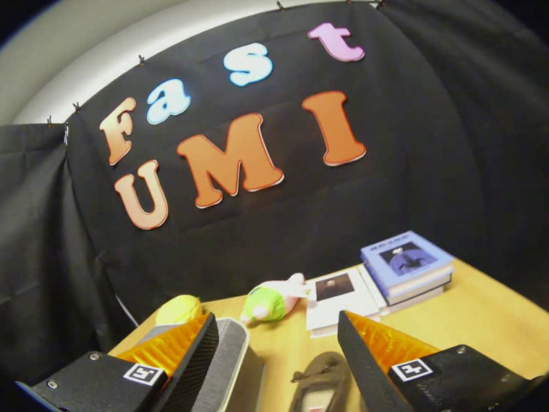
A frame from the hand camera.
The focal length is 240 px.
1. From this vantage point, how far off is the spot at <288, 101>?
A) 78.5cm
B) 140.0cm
A
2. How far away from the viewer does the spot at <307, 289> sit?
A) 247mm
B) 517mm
B
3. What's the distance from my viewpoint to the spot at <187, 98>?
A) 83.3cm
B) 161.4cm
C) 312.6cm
A
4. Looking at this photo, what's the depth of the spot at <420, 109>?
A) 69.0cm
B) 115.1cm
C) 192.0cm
A
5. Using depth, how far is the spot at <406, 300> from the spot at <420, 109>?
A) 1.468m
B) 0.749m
B
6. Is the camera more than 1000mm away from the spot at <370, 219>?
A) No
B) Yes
A
